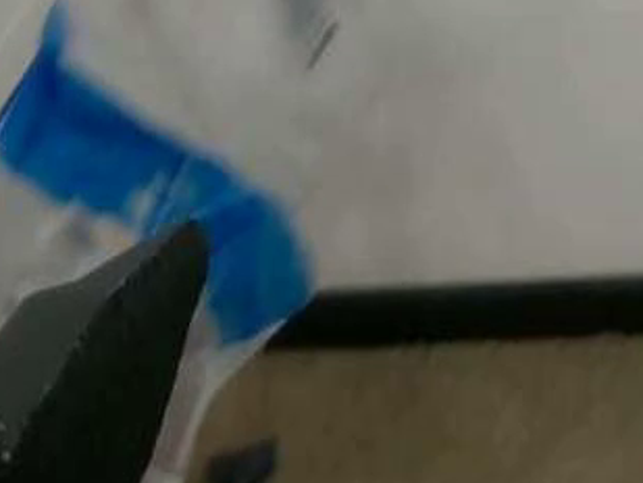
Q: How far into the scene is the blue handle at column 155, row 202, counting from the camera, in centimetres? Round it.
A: 31 centimetres
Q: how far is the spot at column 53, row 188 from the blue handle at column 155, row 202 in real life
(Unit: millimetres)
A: 40 millimetres
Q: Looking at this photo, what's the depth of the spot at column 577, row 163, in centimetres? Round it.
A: 49 centimetres
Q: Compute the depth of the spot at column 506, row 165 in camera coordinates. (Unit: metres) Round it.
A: 0.51 metres
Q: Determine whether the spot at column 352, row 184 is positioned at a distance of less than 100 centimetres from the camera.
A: Yep
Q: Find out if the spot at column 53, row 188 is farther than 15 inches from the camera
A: Nope
